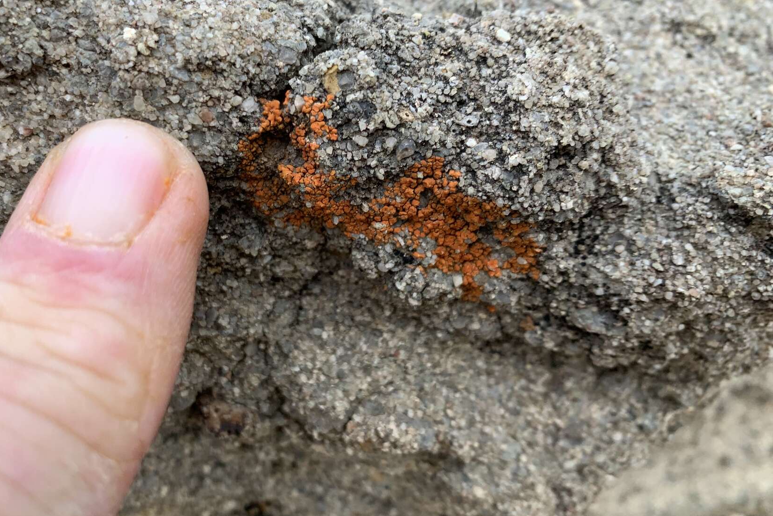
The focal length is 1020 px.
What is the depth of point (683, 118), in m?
0.10
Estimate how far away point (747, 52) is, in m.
0.10
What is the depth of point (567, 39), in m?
0.09
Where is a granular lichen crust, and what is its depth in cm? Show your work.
Pixel: (386, 215)
Endpoints: (239, 143), (536, 270)
Size in pixels = sqrt((536 - 239)^2 + (270 - 143)^2) = 323 px
Real size: about 2.8 cm
Depth = focal length * real size / size in pixels = 1020 * 2.8 / 323 = 8.8 cm
